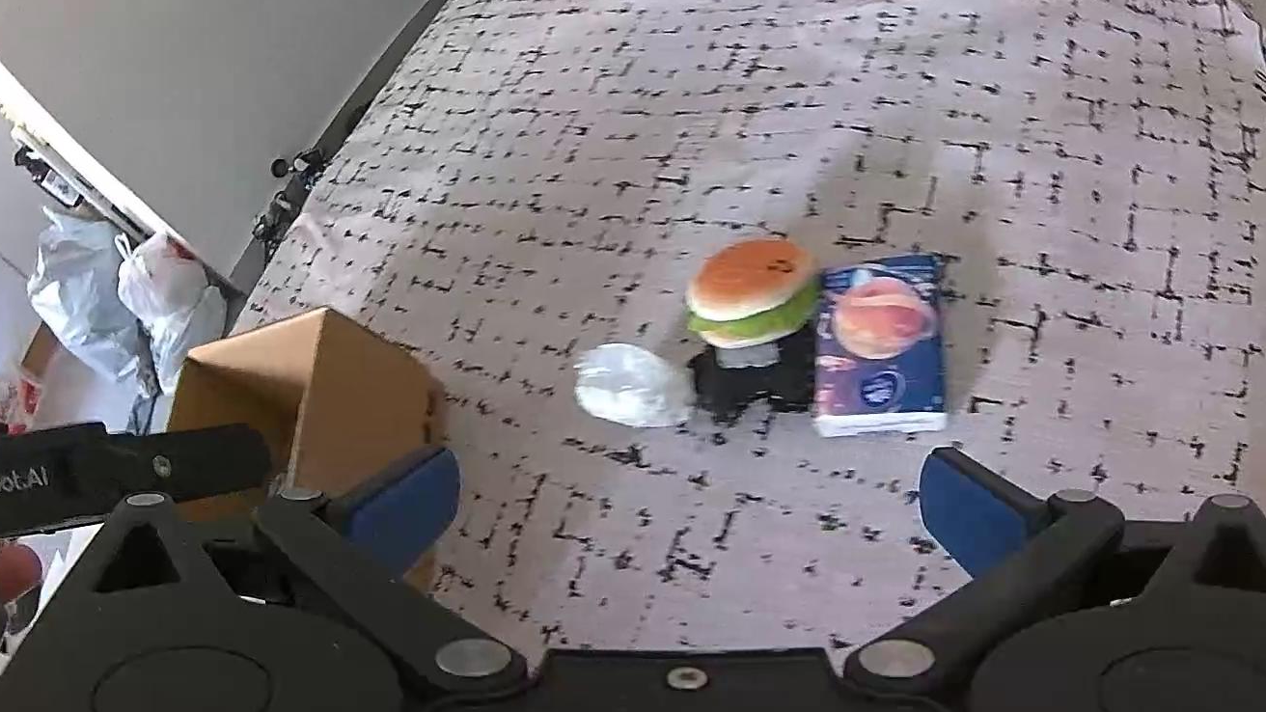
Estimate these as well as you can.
Along the horizontal axis of the image, is the box at pixel [319, 385] left or right of the pouch? -> left
Compared with 6.7 centimetres, is the pouch wider? -> nope
